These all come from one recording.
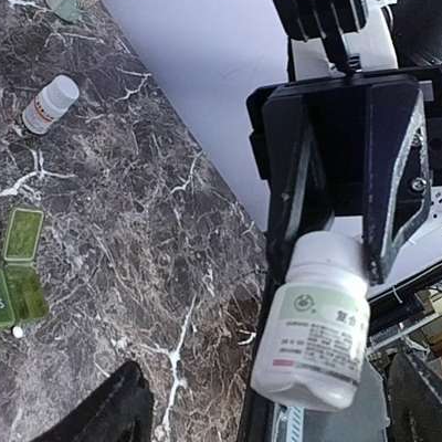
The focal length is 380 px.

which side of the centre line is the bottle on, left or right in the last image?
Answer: right
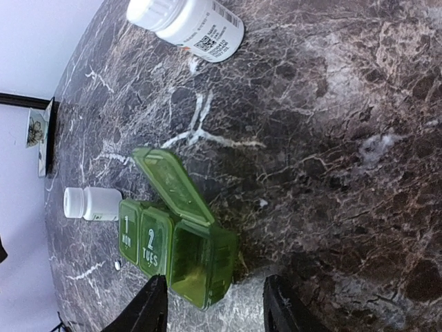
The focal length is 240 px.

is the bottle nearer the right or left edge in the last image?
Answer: left
